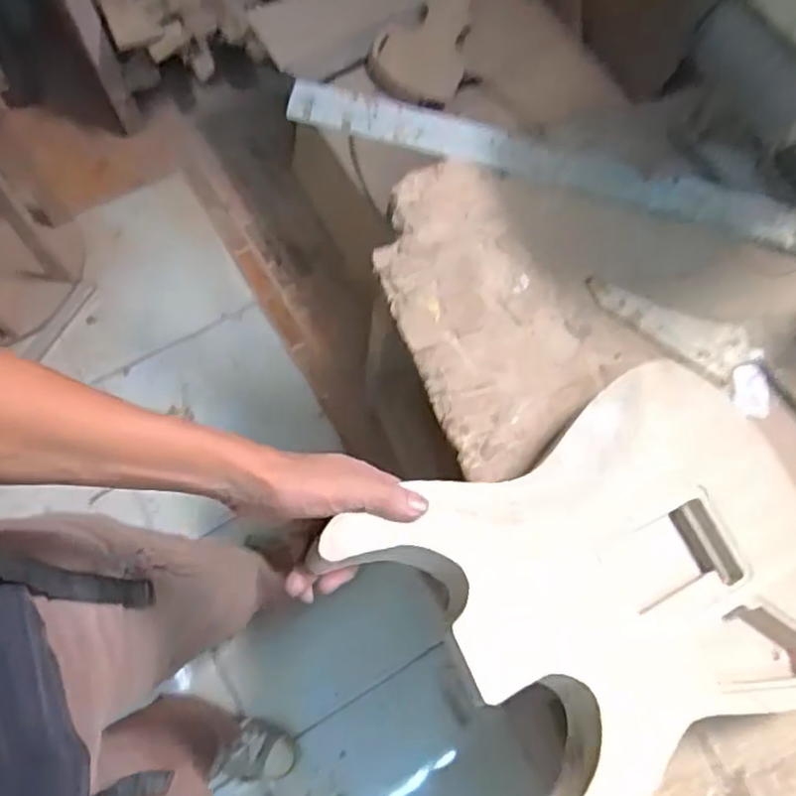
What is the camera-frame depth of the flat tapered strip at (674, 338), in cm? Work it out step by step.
Edges: (591, 277), (739, 366)
Physical size across the line of sight ≈ 18.2 cm
Apparent size = √((739 − 591)² + (366 − 277)²) = 173 px
Focal length ≈ 680 px
Depth = focal length × physical size ÷ apparent size = 680 × 18.2 ÷ 173 = 71.5 cm
